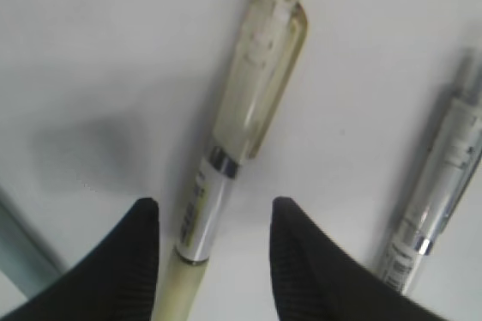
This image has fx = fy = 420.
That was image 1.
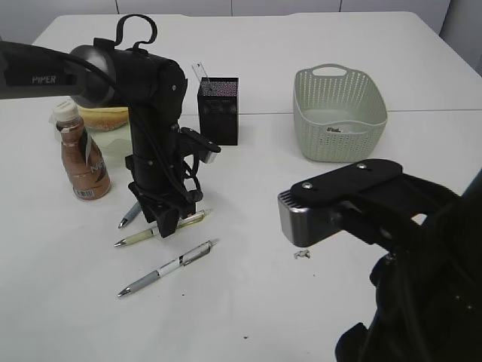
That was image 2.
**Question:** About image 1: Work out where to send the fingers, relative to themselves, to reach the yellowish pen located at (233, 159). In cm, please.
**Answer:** right by 0.5 centimeters, up by 2.3 centimeters and back by 0.0 centimeters

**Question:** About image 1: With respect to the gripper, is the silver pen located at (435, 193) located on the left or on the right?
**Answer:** right

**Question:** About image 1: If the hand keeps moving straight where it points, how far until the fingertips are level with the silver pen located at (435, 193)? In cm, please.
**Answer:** 0.5 centimeters

